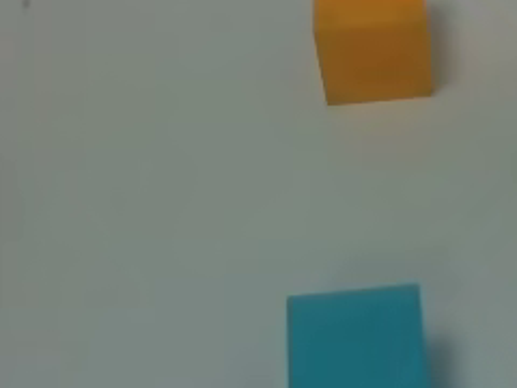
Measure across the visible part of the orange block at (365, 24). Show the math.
Real size: about 4.0 cm
Edge pixels: (314, 29), (428, 19)
Apparent size = sqrt((428 - 314)^2 + (29 - 19)^2) = 114 px
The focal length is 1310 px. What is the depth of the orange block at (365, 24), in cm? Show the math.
Depth = focal length * real size / apparent size = 1310 * 4.0 / 114 = 46.0 cm
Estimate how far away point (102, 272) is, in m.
0.462
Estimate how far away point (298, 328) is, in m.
0.377
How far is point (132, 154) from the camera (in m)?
0.496
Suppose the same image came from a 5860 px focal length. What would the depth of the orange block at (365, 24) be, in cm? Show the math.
Depth = focal length * real size / apparent size = 5860 * 4.0 / 114 = 205.6 cm
